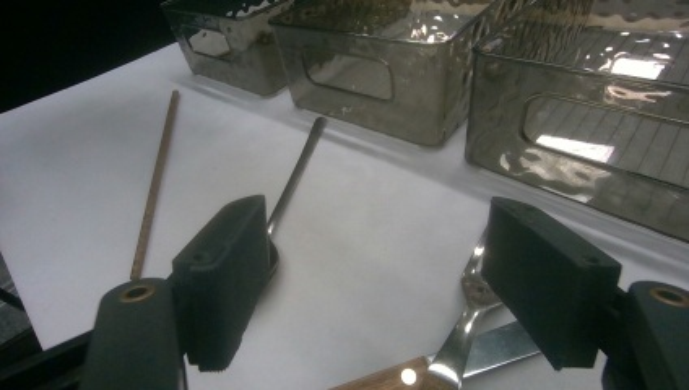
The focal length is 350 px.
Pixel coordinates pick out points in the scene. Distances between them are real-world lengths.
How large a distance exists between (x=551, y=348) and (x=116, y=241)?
0.254 meters

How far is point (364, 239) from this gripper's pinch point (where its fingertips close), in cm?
9.6

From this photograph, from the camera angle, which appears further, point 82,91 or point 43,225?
point 82,91

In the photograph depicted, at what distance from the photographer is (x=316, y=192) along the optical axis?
0.241 meters

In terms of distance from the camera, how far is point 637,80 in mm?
144

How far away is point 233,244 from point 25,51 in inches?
24.45

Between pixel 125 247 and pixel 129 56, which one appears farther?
pixel 129 56

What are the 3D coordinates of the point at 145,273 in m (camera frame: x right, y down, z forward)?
(-0.119, 0.047, 0.210)

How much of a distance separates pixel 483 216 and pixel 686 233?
0.091m

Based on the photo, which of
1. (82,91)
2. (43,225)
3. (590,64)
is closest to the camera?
(43,225)

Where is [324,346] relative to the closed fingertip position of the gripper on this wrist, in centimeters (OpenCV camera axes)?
(-1.8, 6.4, 5.2)

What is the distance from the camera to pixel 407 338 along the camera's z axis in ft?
0.529

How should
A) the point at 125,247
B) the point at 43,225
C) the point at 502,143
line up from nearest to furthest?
the point at 502,143, the point at 125,247, the point at 43,225

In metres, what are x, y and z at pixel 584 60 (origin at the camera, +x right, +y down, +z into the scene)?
(0.215, -0.120, 0.314)

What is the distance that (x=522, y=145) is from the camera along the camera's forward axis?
0.200 metres

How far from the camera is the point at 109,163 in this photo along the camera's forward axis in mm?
306

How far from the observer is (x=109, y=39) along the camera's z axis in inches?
21.07

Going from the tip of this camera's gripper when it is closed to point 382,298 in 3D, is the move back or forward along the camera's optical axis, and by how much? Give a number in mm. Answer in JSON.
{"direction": "forward", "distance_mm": 65}

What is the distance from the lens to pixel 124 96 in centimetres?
40.2

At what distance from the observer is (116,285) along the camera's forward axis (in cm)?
20.8

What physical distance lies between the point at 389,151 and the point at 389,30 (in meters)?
0.233

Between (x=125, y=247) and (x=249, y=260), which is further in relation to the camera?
(x=125, y=247)

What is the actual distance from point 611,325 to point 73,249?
0.287 metres

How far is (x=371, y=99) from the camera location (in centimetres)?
25.8

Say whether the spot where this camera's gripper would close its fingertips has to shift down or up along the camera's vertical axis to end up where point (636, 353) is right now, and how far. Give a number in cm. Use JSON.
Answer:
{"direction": "down", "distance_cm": 1.9}

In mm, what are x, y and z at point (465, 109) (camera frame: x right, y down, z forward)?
(90, -63, 261)

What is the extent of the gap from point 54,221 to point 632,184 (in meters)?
0.366
